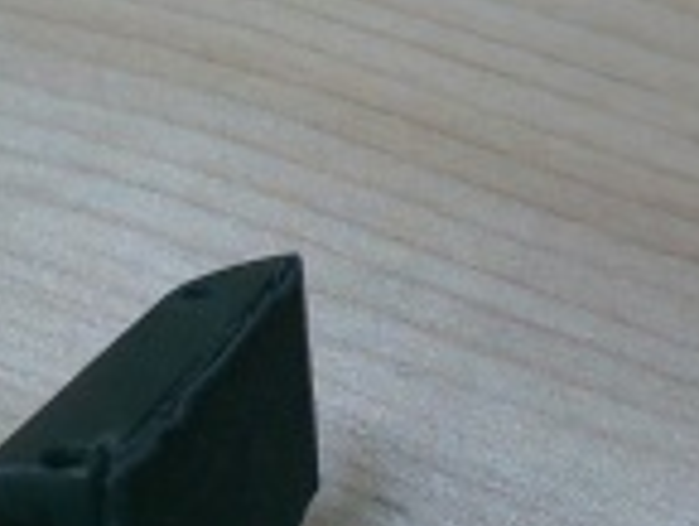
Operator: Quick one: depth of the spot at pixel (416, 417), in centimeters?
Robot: 11.6
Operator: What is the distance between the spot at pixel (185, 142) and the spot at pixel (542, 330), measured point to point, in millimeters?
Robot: 52
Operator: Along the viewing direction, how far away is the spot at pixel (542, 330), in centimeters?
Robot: 11.9
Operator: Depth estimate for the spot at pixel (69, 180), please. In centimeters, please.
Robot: 13.9
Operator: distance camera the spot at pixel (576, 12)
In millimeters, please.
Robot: 141
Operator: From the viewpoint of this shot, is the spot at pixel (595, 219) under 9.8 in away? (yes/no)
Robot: yes
